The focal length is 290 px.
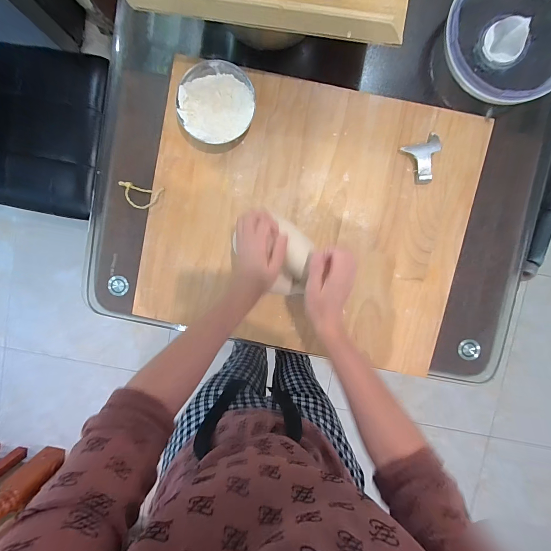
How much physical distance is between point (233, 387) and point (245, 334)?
0.507ft

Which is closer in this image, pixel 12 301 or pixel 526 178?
pixel 526 178

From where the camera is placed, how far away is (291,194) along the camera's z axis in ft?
1.820

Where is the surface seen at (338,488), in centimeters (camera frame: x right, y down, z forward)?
(5.8, 19.5, 26.1)

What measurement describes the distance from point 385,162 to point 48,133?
1.016 m

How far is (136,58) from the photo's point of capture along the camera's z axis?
0.571 m

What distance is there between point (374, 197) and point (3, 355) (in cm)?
167.9

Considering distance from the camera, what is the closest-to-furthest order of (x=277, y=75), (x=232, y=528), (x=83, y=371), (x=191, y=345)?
(x=232, y=528), (x=191, y=345), (x=277, y=75), (x=83, y=371)

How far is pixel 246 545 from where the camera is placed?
0.690ft

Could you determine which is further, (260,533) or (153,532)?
(260,533)

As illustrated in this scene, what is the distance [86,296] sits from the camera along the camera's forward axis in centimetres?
59.2

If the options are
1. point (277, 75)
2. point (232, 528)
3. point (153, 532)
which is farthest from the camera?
point (277, 75)

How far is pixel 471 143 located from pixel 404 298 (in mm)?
316

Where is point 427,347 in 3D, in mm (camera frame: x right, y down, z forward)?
(303, 144, 571)

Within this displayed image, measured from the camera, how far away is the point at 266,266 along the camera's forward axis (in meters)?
0.426

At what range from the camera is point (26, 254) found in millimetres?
1270

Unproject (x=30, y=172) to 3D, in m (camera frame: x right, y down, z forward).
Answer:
(-0.765, -0.323, 0.892)

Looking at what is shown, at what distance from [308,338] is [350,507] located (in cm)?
34.0

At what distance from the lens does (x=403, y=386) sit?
1.386m

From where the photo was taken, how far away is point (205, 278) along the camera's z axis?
0.569m

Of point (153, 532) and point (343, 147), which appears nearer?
point (153, 532)

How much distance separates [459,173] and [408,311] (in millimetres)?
279

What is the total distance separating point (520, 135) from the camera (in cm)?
57.9
